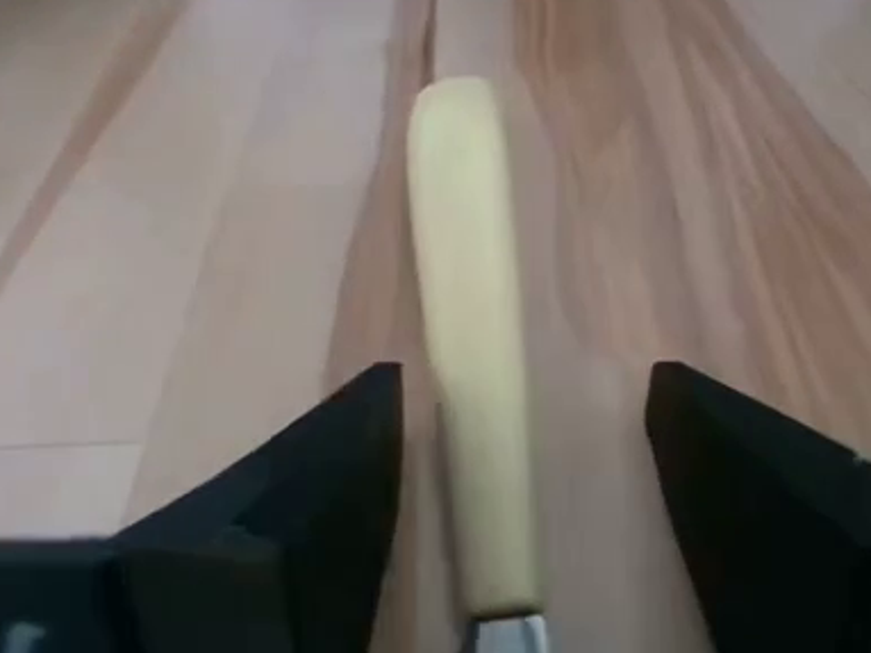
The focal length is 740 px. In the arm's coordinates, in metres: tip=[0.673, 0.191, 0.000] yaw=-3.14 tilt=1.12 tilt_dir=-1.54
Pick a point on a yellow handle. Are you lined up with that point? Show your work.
Yellow handle: at (465, 267)
Going straight down, the gripper lands at: (535, 413)
Gap right in the image ≈ -0.010 m
Gap up in the image ≈ 0.013 m
Image right, in the arm's axes = (cos(yaw), sin(yaw)) = (cos(-3.14), sin(-3.14)) = (-1.000, -0.002)
Image up, in the arm's axes = (-sin(yaw), cos(yaw)) = (0.002, -1.000)
Move = gap right * image right + gap up * image up = -0.010 * (-1.000, -0.002) + 0.013 * (0.002, -1.000) = (0.010, -0.013) m
New position = tip + move = (0.673, 0.191) + (0.010, -0.013) = (0.683, 0.178) m
Distance to move = sqrt(0.010^2 + (-0.013)^2) = 0.016 m
Lined up (within 0.02 m)? 0.016 < 0.02, so yes
